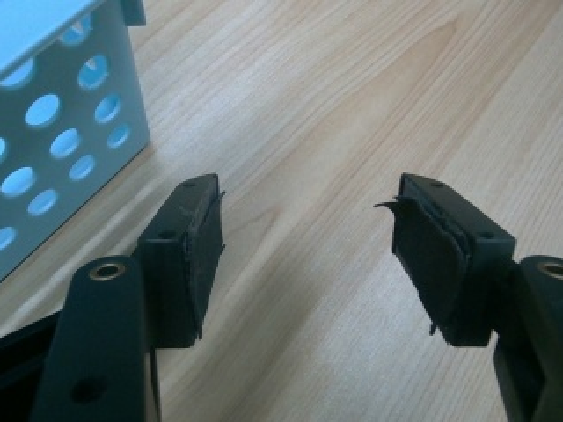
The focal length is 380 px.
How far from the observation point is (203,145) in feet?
0.489

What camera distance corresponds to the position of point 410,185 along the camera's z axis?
0.099m

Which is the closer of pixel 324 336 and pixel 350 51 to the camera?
pixel 324 336

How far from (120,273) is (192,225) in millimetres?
17

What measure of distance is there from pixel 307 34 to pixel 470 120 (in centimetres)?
8.6

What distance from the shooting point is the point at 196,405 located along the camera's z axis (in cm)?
11.8

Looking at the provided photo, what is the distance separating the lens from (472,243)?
0.073 m

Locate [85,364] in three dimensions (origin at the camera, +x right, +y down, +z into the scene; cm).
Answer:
(-2.7, 2.1, 5.1)

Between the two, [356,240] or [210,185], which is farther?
[356,240]

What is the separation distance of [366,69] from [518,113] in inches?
3.00

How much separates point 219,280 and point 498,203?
12.1 centimetres

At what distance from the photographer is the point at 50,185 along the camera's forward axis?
0.109 meters

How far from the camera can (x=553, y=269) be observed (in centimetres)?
7.0

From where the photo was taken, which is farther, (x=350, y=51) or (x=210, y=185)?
(x=350, y=51)

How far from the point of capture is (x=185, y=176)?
0.471ft

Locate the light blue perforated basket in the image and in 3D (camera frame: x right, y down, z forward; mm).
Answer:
(16, 115), at (-57, -21, 82)

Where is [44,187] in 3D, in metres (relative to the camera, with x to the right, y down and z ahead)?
(-0.067, -0.007, 0.107)

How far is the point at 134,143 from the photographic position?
0.135 metres
